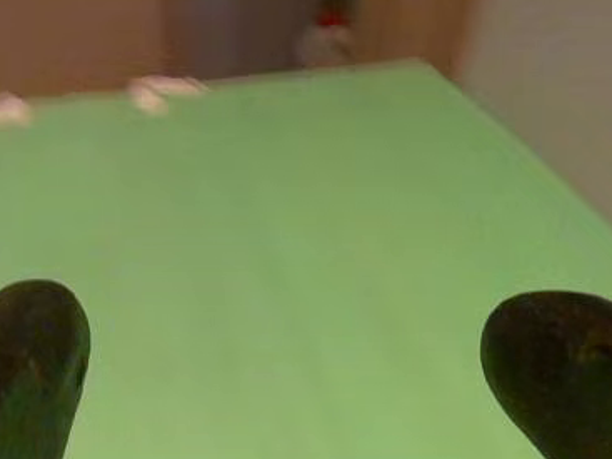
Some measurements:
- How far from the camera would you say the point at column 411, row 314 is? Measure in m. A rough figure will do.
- 0.29 m.
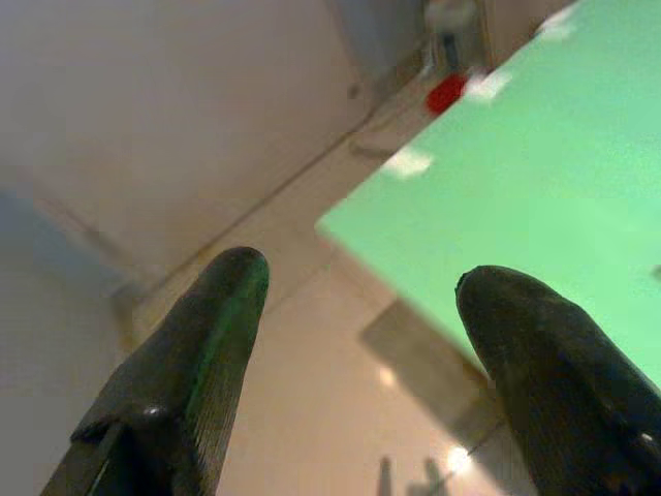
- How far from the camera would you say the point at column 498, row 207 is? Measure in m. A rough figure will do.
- 0.36 m.
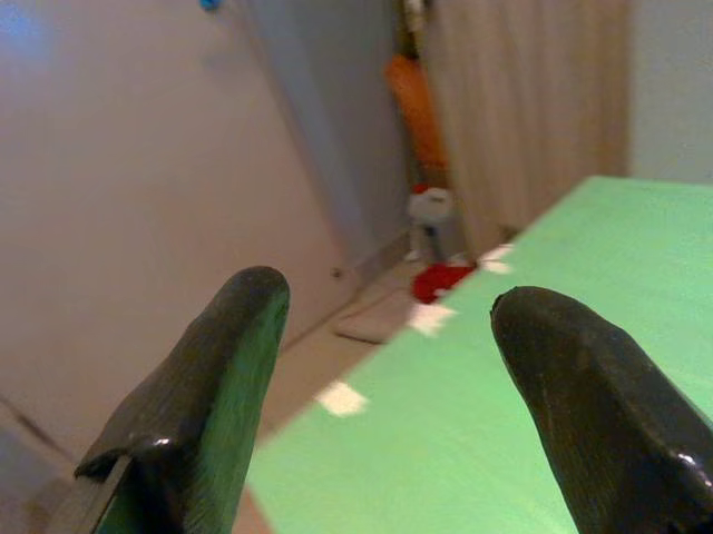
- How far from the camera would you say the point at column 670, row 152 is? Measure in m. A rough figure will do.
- 0.55 m.
